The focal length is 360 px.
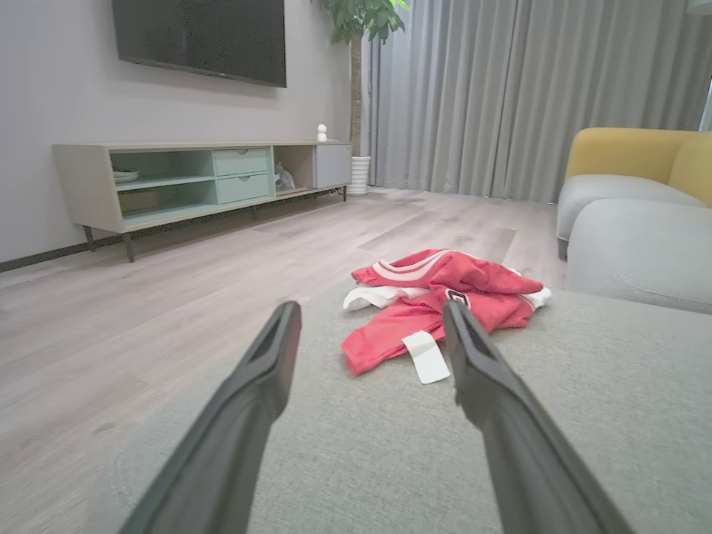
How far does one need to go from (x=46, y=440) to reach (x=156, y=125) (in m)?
1.766

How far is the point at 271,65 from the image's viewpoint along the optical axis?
251.9cm

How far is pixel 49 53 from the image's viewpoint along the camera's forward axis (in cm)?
153.2

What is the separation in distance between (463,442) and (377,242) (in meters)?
1.814

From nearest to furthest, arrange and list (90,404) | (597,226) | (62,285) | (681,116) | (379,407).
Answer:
(379,407), (90,404), (597,226), (62,285), (681,116)

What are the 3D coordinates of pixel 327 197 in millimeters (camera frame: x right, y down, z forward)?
(-256, -627, 3337)

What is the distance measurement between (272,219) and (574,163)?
220.4cm

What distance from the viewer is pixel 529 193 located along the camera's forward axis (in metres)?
3.446

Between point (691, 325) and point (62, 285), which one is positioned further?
point (62, 285)

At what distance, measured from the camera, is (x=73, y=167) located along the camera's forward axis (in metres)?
1.593

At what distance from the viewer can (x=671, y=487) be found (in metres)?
0.200

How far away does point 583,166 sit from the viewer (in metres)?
2.541

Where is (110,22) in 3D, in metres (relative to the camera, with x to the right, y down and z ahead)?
(-1.141, -1.137, 1.709)

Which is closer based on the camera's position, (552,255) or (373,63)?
(552,255)

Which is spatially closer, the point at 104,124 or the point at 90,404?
the point at 90,404

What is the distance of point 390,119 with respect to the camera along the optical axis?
388.0cm

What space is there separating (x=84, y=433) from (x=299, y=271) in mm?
978

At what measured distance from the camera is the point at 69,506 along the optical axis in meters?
0.570

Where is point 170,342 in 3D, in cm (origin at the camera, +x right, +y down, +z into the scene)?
(-53.7, 22.0, 105.8)

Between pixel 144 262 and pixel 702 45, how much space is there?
411.1 cm

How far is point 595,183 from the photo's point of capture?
192.0 cm

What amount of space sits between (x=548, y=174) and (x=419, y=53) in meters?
1.717

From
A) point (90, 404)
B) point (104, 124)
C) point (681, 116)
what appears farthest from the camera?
point (681, 116)
